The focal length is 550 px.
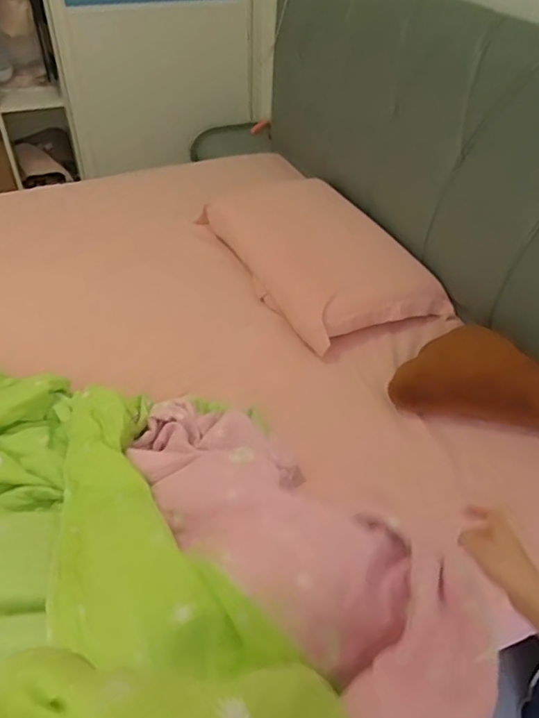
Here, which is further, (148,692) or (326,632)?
(326,632)

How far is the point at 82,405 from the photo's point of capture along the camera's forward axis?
1065 millimetres

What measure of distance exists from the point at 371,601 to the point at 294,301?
31.88 inches

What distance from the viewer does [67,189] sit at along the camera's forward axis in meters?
1.988

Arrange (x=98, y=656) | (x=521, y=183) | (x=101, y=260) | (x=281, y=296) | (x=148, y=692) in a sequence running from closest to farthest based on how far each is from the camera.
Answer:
(x=148, y=692)
(x=98, y=656)
(x=521, y=183)
(x=281, y=296)
(x=101, y=260)

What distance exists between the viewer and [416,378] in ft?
3.857

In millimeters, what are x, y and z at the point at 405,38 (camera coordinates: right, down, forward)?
(371, -876, 1510)

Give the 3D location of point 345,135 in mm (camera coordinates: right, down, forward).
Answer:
(266, -781, 1935)

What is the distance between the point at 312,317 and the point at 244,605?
2.508ft

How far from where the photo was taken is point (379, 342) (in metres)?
1.355

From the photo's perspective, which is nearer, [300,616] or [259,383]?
[300,616]

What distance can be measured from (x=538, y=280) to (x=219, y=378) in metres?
1.080

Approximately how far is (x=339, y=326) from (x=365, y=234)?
415 millimetres

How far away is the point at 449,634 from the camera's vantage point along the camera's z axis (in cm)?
60.0

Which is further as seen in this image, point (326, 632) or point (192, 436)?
point (192, 436)

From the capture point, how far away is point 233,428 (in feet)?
3.324

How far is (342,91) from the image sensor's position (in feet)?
6.129

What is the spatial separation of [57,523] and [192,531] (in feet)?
0.737

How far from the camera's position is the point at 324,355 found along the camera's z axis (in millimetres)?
1294

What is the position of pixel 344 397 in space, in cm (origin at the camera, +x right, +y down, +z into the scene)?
(16.0, 8.2, 118.2)

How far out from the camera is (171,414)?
3.496ft

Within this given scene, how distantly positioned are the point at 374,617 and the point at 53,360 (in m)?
0.974

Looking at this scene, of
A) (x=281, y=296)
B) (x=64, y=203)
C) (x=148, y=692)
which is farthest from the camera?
(x=64, y=203)
